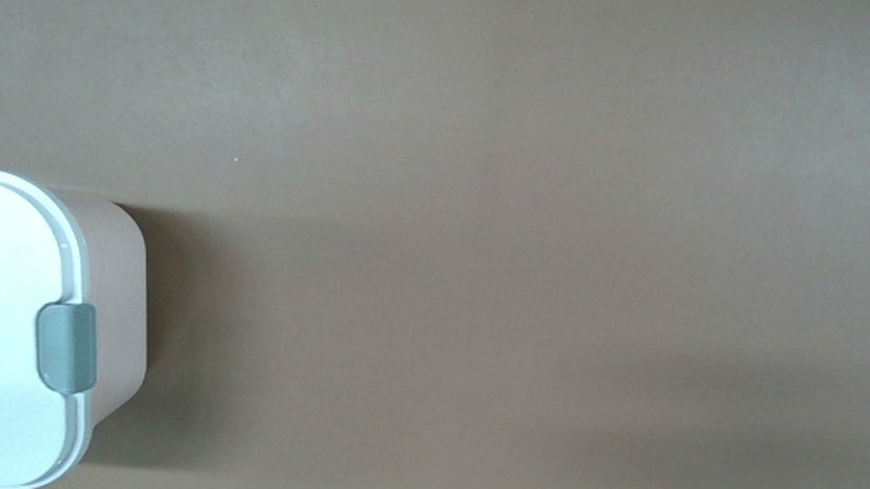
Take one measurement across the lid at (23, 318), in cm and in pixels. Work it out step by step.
Actual size: about 22.0 cm
Opposite edges: (23, 179), (23, 488)
Size in pixels = 488 - 179 = 309 px
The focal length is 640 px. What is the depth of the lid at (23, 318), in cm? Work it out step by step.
Depth = focal length * actual size / size in pixels = 640 * 22.0 / 309 = 45.6 cm
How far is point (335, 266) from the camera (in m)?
0.587
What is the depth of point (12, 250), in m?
0.418
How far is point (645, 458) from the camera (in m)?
0.616
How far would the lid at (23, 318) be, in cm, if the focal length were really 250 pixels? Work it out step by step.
Depth = focal length * actual size / size in pixels = 250 * 22.0 / 309 = 17.8 cm
